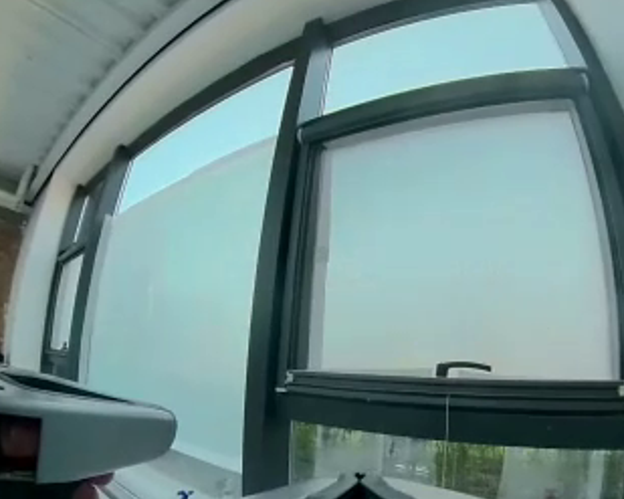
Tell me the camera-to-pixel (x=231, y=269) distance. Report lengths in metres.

1.08m

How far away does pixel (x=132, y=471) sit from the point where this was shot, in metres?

1.10m

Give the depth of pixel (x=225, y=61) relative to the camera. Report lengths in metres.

1.53m

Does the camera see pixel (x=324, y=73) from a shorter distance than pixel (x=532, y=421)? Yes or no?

no

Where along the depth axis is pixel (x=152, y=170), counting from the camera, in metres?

1.85m

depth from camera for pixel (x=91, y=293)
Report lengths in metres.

1.77m

